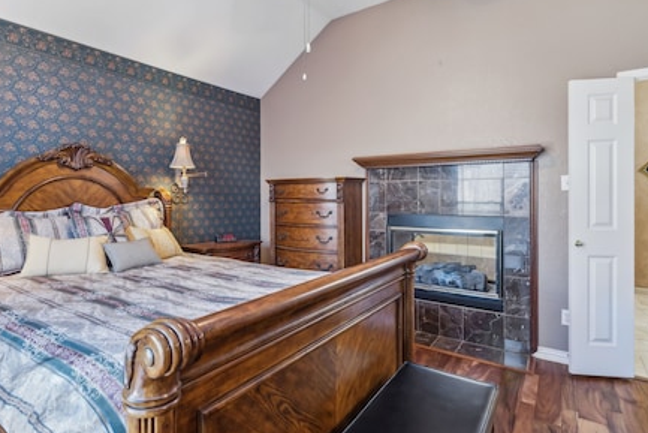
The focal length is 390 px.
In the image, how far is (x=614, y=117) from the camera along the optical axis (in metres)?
2.97

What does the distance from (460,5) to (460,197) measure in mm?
1745

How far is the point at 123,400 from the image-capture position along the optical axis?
2.32ft

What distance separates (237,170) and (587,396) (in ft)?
12.4

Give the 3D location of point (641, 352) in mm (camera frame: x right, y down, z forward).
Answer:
(2544, 1098, 3471)

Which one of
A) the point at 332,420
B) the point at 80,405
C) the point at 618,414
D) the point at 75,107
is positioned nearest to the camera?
the point at 80,405

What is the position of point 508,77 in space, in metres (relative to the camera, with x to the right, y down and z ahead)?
(1.54, -1.20, 3.44)

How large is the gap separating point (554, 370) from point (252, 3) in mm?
4074

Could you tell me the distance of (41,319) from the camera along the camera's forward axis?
56.6 inches

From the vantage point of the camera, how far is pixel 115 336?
4.16 ft

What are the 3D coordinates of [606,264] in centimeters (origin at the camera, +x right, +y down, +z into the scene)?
(202, 34, 305)

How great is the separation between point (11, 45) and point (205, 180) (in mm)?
2093

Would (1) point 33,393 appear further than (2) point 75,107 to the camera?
No

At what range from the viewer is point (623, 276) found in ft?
9.92

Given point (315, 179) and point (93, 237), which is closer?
point (93, 237)

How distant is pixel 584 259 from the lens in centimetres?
308

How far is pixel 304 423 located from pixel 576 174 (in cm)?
277

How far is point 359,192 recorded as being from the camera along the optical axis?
416 centimetres

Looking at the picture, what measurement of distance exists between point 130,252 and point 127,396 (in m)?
2.09

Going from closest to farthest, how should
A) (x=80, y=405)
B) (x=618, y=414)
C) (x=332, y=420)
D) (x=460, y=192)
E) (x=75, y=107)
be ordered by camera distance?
(x=80, y=405)
(x=332, y=420)
(x=618, y=414)
(x=75, y=107)
(x=460, y=192)

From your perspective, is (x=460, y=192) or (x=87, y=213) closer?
(x=87, y=213)

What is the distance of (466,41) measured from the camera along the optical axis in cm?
359

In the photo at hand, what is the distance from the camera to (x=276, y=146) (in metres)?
4.82
